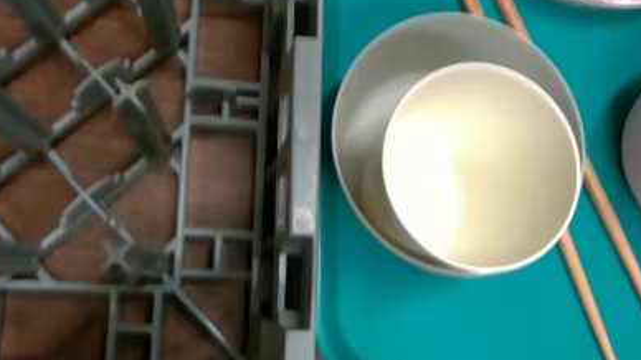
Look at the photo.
Q: After turning this image 90 degrees to the right, is the white cup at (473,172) in the top or bottom half?
A: bottom
Q: In a 1x2 grid whose cells are indexed by increasing x, which cell contains the white cup, column 1 or column 0?
A: column 1
